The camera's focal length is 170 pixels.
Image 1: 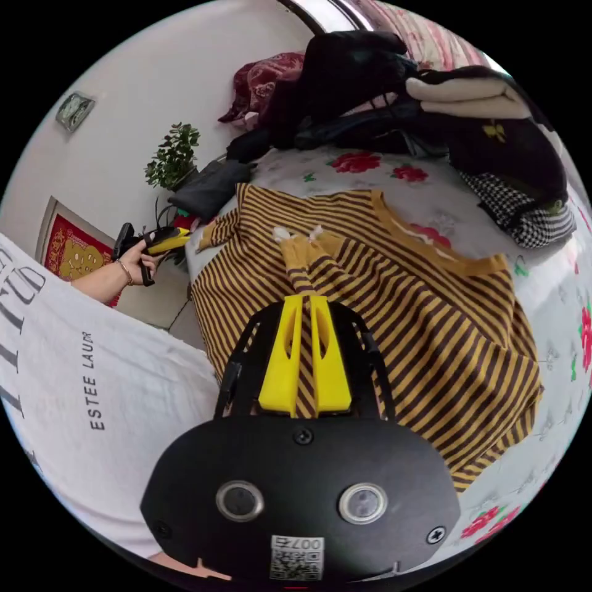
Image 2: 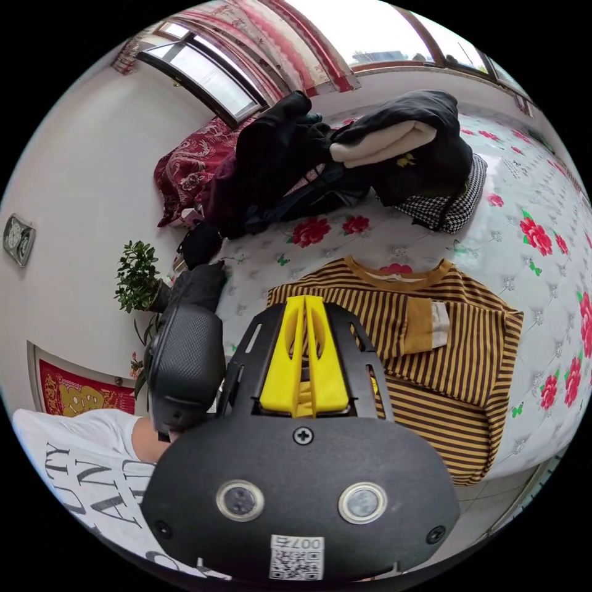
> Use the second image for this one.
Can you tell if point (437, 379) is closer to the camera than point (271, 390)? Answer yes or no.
No.
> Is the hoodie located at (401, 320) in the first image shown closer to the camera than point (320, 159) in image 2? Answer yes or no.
Yes.
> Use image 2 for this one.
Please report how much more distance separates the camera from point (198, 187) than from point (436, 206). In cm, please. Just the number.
51.8
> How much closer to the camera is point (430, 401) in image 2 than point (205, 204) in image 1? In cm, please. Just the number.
24.3
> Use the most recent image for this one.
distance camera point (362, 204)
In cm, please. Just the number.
40.4
